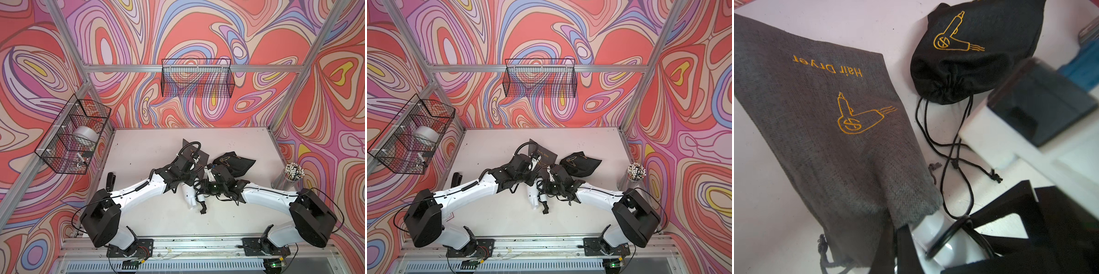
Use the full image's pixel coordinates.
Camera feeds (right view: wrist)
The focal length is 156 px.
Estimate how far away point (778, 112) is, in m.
0.129
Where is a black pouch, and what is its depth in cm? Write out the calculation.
Location: (972, 55)
Edges: (914, 52), (1033, 52)
Size in the image = 1033 - 914 = 119 px
Physical size ~ 17.3 cm
Depth = focal length * physical size / size in the image = 156 * 17.3 / 119 = 22.7 cm
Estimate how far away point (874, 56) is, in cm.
26.7
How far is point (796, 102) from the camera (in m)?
0.140
